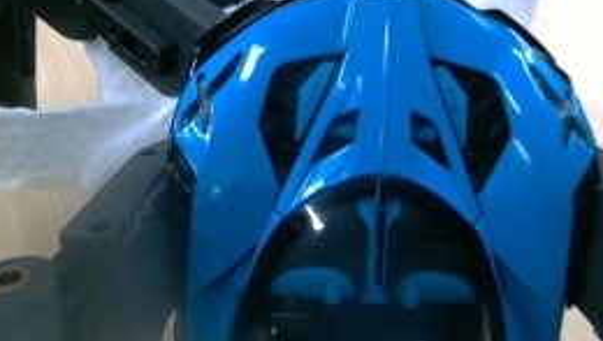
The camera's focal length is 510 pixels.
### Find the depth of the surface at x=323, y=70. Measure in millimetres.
70 mm

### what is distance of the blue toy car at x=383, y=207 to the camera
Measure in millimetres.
69 mm

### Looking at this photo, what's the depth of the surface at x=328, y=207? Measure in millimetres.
70 mm

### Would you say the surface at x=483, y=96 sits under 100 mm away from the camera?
yes

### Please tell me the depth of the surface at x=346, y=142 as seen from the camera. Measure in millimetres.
69 mm

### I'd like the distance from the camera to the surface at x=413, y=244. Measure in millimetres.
70 mm

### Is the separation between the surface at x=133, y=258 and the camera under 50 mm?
no

